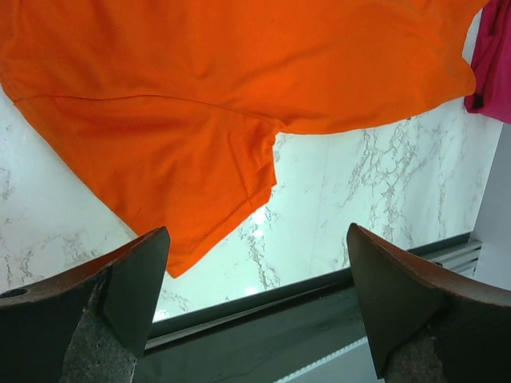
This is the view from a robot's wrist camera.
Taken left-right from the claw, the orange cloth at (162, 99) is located 7.8 centimeters to the left.
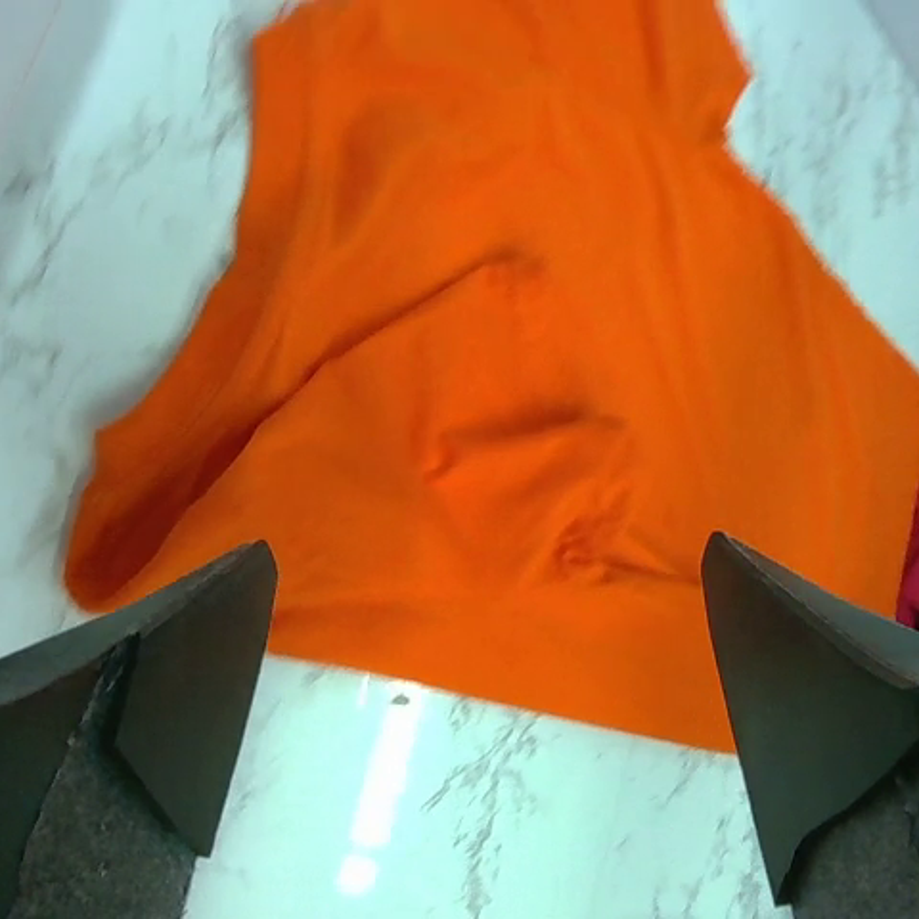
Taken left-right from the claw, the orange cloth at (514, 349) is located 1.1 centimeters to the right.
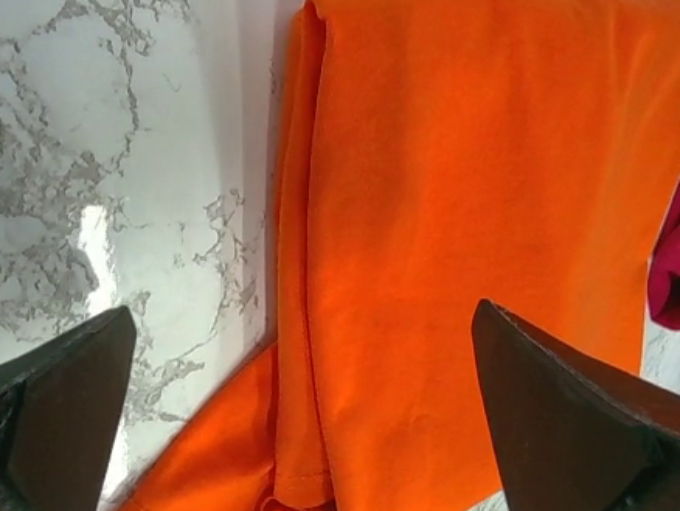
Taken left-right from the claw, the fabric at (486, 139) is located 5.4 centimeters to the right.
